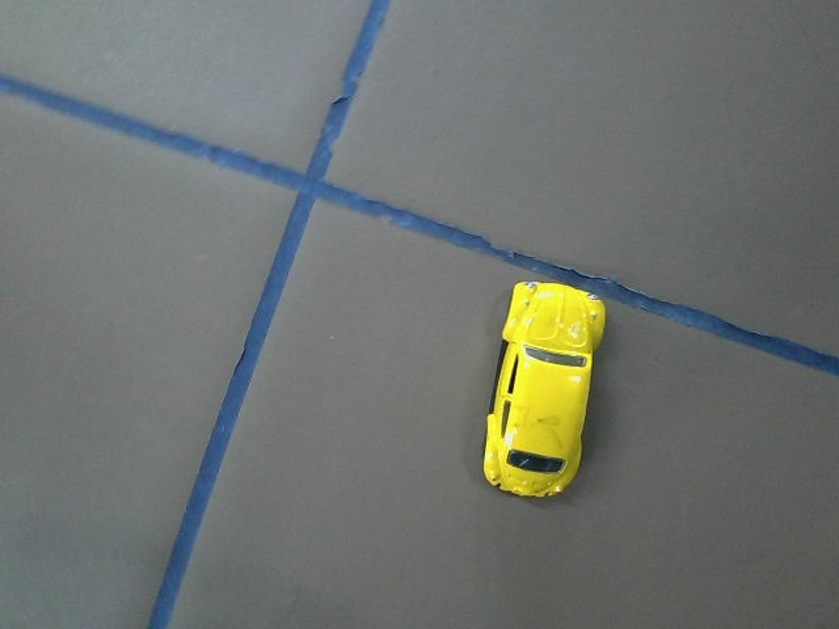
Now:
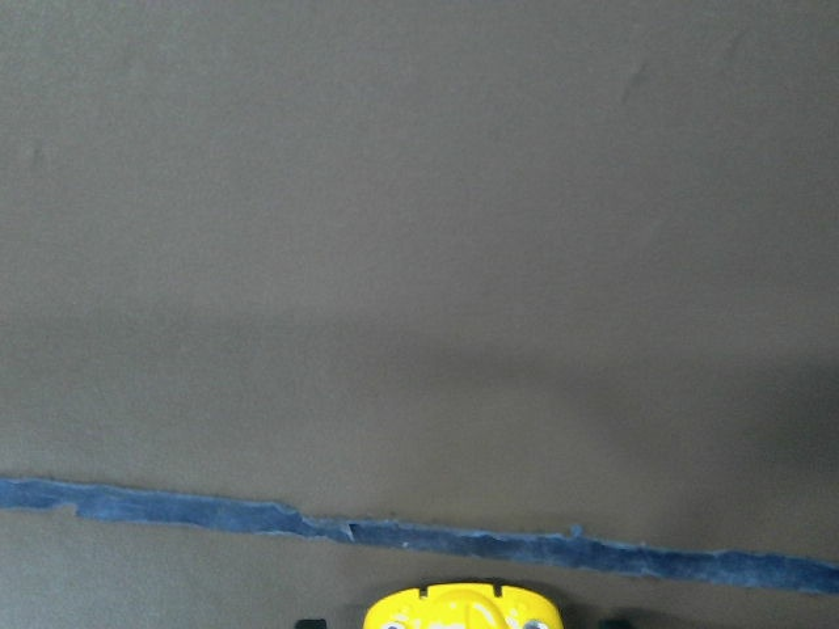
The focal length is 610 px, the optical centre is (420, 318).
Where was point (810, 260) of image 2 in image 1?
[724, 179]
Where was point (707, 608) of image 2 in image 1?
[667, 332]
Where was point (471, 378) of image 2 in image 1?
[581, 197]
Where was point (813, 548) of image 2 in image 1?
[719, 311]
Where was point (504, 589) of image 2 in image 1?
[578, 289]
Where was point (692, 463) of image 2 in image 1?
[668, 256]
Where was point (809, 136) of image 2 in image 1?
[726, 132]
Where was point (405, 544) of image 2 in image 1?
[534, 268]
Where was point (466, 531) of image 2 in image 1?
[564, 267]
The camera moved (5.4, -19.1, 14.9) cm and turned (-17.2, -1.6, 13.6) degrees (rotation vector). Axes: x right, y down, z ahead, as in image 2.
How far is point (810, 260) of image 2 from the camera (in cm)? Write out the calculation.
Match in image 1: (724, 179)
Lens distortion: small
Without the rotation = (724, 179) rotated by (17.2, 1.6, -13.6) degrees = (720, -123)
Parallax in y = -123 − 260 = -383 px
Pixels from centre = -123 − 318 = -441 px
Depth = (focal length × move down − pixels from centre × move ahead) / parallax = (610 × (-19.1) − (-441) × 14.9) / (-383) = (-11651 − (-6570.9)) / (-383) = -5080.1 / (-383) = 13.3 cm
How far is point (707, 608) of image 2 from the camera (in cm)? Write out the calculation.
Match in image 1: (667, 332)
Lens distortion: small
Without the rotation = (667, 332) rotated by (17.2, 1.6, -13.6) degrees = (675, 79)
Parallax in y = 79 − 608 = -529 px
Pixels from centre = 79 − 318 = -239 px
Depth = (focal length × move down − pixels from centre × move ahead) / parallax = (610 × (-19.1) − (-239) × 14.9) / (-529) = (-11651 − (-3561.1)) / (-529) = -8089.9 / (-529) = 15.3 cm
